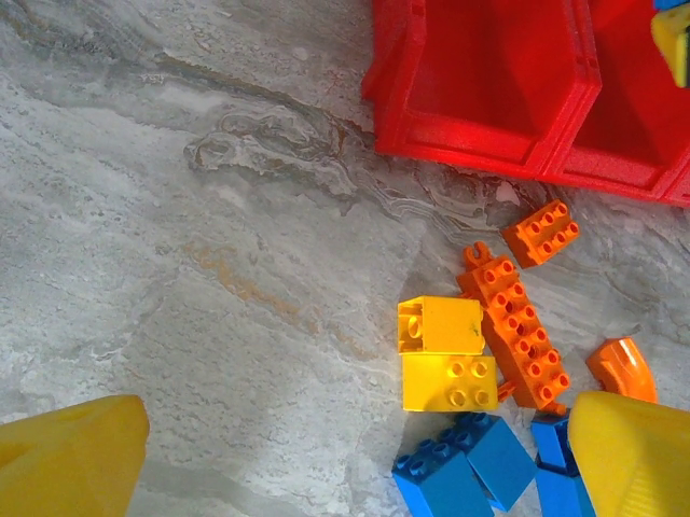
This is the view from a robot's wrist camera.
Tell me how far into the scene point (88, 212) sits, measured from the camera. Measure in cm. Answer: 21.6 cm
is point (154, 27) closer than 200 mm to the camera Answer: nope
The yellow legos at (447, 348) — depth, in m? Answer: 0.234 m
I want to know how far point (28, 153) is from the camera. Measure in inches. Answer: 8.4 in
